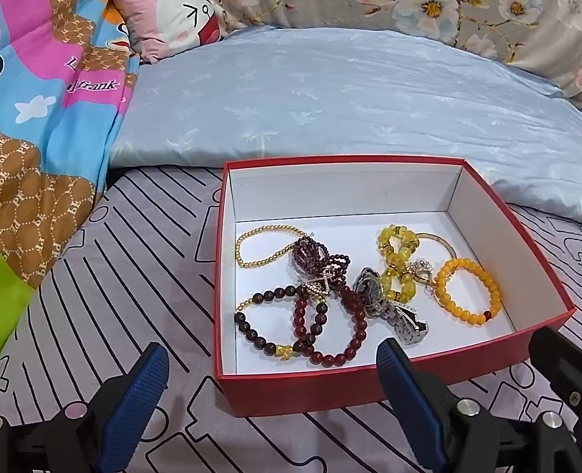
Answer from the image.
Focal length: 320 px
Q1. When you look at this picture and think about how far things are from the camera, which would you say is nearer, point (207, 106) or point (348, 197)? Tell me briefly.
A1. Point (348, 197), I think.

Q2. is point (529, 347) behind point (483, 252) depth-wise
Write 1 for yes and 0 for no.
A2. 0

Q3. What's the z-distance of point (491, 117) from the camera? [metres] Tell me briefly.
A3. Around 0.470 meters.

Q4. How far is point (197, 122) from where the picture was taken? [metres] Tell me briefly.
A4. About 0.380 meters.

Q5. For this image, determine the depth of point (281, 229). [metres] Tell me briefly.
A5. 0.290 meters from the camera.

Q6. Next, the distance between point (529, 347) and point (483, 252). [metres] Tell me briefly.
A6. approx 0.176 meters

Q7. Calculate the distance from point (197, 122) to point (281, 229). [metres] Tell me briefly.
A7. approx 0.198 meters

